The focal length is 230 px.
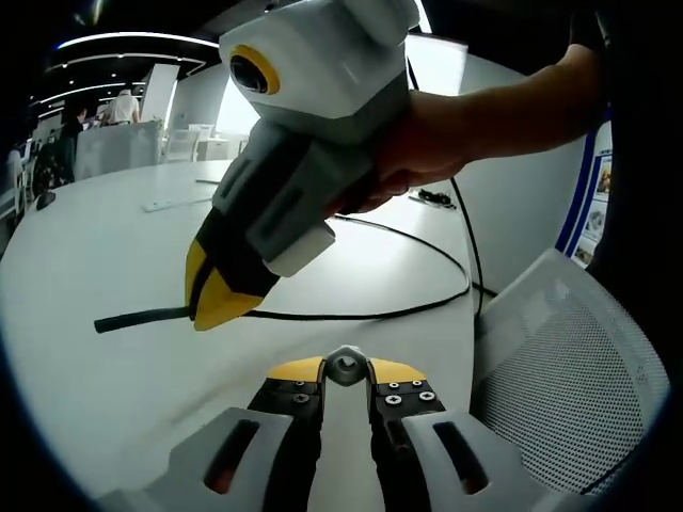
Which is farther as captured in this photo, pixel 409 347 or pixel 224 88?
pixel 224 88

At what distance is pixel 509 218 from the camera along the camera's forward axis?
6.104ft

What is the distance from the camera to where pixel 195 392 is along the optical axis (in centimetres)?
11.4

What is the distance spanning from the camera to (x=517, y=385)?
0.163m

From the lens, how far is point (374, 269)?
0.355 metres

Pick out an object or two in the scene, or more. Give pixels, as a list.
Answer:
- cable gland [344, 365]

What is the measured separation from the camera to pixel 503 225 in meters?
1.924

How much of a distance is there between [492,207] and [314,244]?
2459 millimetres

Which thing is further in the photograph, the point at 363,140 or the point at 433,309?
the point at 433,309

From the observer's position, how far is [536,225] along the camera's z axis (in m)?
1.682

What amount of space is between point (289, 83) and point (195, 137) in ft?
11.088

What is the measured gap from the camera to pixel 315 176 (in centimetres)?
8.9

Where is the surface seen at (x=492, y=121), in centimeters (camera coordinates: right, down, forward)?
(8.6, -8.1, 9.4)

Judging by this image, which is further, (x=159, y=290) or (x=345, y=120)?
(x=159, y=290)

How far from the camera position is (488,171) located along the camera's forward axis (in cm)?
186.8

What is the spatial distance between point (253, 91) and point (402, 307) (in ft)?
0.904

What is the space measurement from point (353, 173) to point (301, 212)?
2.7cm

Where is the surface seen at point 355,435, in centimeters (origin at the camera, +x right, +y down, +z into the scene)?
(0.7, 12.6, 12.4)
